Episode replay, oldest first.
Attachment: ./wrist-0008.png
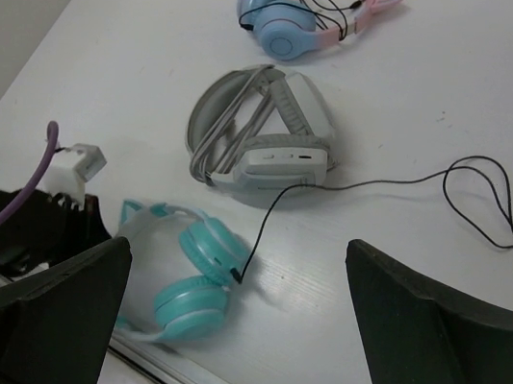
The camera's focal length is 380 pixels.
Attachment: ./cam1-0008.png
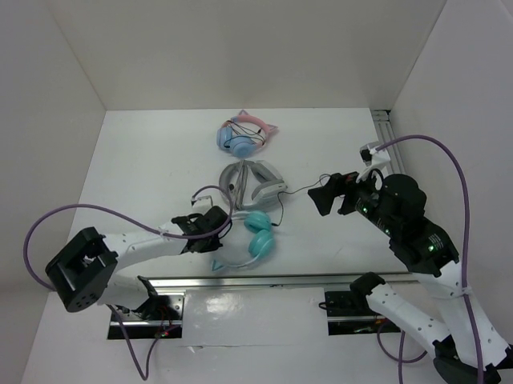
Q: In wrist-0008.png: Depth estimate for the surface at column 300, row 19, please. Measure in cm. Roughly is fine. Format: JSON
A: {"answer_cm": 53}
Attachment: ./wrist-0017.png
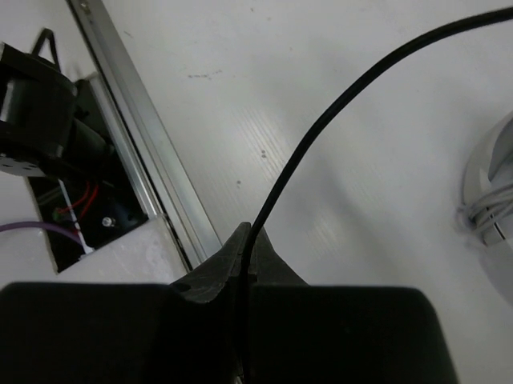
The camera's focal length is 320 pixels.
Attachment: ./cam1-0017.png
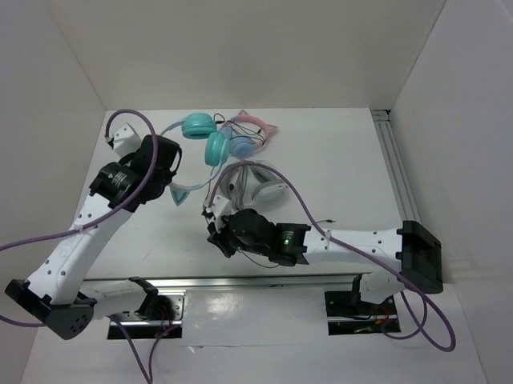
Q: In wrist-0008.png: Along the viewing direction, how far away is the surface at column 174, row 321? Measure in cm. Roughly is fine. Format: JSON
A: {"answer_cm": 41}
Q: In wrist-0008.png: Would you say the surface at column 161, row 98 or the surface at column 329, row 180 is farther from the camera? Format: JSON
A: {"answer": "surface at column 161, row 98"}
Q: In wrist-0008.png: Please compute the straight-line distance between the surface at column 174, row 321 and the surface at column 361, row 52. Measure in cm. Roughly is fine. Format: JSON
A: {"answer_cm": 45}
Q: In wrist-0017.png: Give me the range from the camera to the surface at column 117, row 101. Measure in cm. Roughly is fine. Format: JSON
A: {"answer_cm": 38}
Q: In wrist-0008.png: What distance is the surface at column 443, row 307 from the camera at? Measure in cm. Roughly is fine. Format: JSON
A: {"answer_cm": 8}
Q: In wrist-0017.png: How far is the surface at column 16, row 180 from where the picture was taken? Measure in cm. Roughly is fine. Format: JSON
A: {"answer_cm": 36}
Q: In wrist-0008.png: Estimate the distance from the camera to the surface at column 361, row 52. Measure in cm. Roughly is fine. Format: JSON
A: {"answer_cm": 56}
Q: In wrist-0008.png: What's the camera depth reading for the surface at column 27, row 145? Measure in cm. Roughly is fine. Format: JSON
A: {"answer_cm": 68}
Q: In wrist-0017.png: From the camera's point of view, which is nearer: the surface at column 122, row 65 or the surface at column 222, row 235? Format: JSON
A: {"answer": "surface at column 222, row 235"}
